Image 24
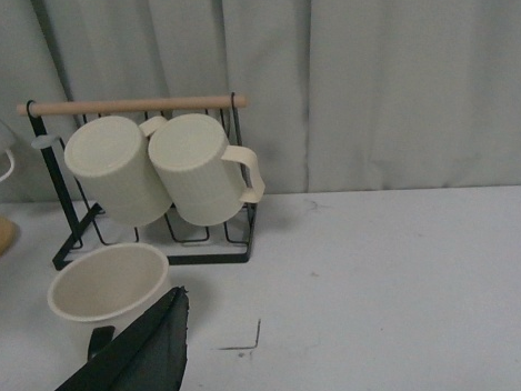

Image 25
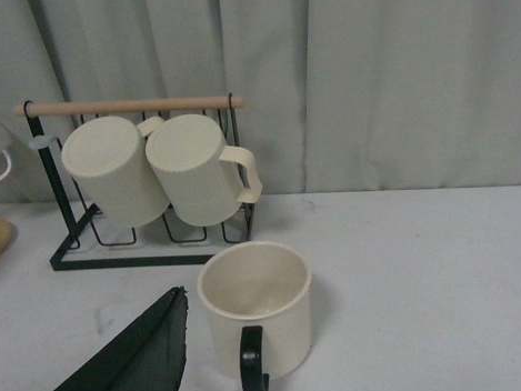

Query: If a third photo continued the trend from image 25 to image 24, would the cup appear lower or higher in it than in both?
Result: higher
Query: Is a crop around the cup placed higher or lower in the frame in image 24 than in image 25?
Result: higher
